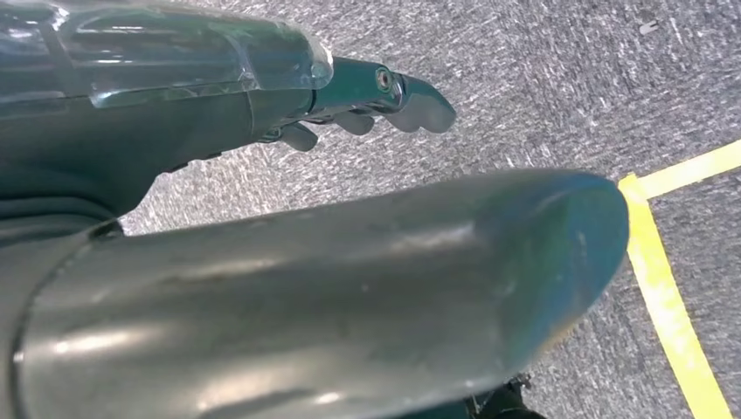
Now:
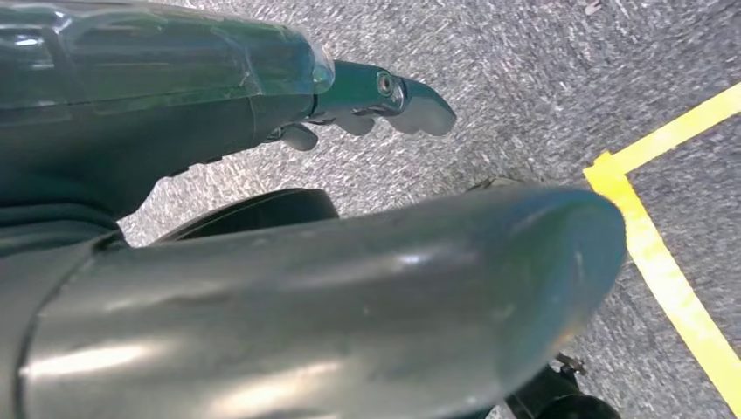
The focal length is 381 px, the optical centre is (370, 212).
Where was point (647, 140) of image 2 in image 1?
[674, 168]
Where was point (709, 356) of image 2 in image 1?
[692, 385]
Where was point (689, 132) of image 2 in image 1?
[717, 167]
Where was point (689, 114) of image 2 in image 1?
[721, 150]
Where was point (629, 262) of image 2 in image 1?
[634, 285]
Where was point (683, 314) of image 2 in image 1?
[677, 342]
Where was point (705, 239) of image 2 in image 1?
[712, 274]
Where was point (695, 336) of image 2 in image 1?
[683, 364]
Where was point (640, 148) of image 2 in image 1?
[666, 176]
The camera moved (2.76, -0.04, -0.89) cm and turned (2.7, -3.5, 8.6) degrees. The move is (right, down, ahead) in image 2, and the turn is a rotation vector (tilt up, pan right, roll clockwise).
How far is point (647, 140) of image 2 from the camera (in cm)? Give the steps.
In image 1: (674, 168)
Lens distortion: small
Without the rotation = (674, 168) rotated by (-2.7, 3.5, -8.6) degrees = (702, 136)
Disparity in x = 702 - 647 = 55 px
Pixels from centre = 702 - 370 = 332 px
Depth = (focal length * move right - pixels from centre * move ahead) / disparity = (381 * 2.76 - 332 * (-0.89)) / 55 = (1051.56 - (-295.48)) / 55 = 1347.04 / 55 = 24.5 cm
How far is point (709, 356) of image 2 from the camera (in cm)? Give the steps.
In image 1: (692, 385)
Lens distortion: small
Without the rotation = (692, 385) rotated by (-2.7, 3.5, -8.6) degrees = (768, 362)
Disparity in x = 768 - 709 = 59 px
Pixels from centre = 768 - 370 = 398 px
Depth = (focal length * move right - pixels from centre * move ahead) / disparity = (381 * 2.76 - 398 * (-0.89)) / 59 = (1051.56 - (-354.22)) / 59 = 1405.78 / 59 = 23.8 cm
